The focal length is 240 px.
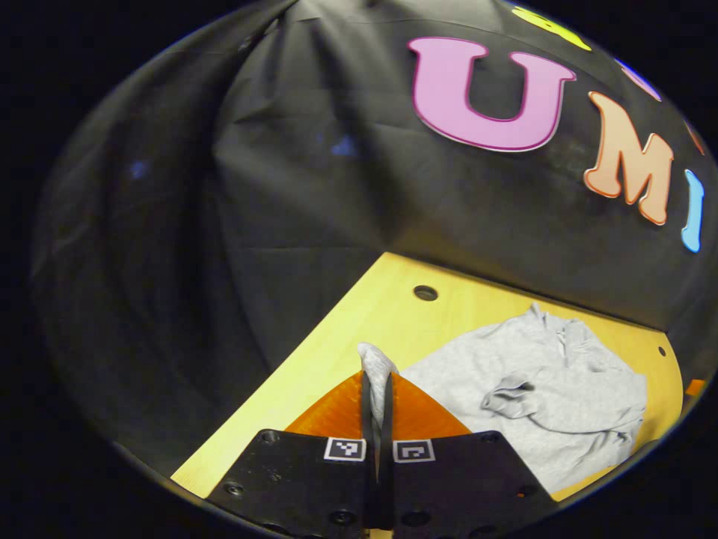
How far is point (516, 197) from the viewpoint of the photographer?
0.362 m

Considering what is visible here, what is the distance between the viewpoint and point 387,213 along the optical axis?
1.603 feet

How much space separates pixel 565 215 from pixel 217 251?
78.5 cm

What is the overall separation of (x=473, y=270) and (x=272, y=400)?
1.591 feet

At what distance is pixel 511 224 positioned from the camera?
397 mm

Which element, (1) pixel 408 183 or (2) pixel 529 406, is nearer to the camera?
(2) pixel 529 406

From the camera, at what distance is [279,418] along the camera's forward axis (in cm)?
21.5

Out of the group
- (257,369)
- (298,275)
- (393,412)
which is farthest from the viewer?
(257,369)

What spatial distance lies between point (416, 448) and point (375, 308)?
0.354 m

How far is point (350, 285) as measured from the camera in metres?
0.606

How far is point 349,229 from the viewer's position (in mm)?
523

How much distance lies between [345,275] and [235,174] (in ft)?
1.235

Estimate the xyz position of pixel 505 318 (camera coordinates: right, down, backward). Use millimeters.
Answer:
(285, 109, -395)

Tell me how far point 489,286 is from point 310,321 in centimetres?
49.4

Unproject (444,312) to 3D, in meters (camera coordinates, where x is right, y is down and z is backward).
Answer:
(0.155, 0.089, -0.410)

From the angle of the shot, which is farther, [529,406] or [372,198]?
[372,198]

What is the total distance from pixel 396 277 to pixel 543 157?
1.363ft

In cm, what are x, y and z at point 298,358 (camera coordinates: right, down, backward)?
(-8.7, 13.9, -30.3)

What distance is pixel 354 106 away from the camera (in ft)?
1.164

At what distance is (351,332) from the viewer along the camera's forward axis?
0.359m

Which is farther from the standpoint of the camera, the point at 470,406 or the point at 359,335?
the point at 359,335

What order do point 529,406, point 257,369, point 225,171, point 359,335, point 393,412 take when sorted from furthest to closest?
point 257,369
point 225,171
point 359,335
point 529,406
point 393,412

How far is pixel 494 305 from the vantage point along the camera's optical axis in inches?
17.04
